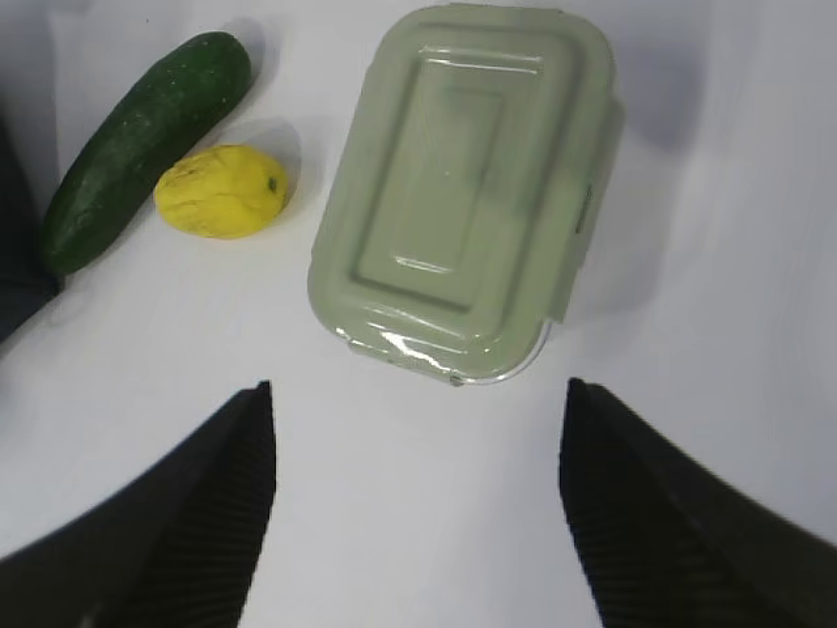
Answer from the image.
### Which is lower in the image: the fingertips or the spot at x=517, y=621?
the spot at x=517, y=621

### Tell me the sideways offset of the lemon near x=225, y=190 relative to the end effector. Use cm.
8.8 cm left

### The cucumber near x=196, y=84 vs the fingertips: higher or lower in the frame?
higher

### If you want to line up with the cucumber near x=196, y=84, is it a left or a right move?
left

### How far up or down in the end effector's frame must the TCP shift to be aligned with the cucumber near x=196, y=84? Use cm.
3.1 cm up

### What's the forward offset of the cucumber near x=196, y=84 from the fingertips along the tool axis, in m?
about 0.258 m

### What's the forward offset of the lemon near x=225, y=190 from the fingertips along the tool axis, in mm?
about 207 mm

